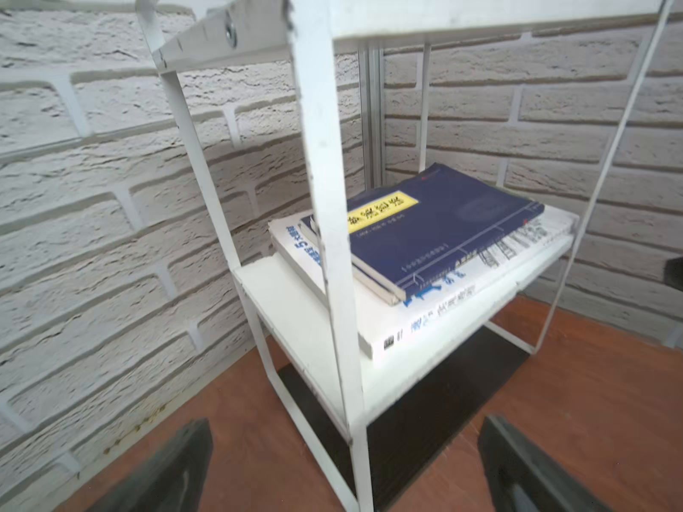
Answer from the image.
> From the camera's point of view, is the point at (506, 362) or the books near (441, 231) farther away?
I think the point at (506, 362).
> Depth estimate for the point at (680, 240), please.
Depth: 34.1 cm.
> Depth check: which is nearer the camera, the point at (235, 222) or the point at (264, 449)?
The point at (264, 449).
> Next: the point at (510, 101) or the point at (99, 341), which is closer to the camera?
That's the point at (99, 341).
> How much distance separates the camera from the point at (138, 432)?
Close to 37.7 cm.
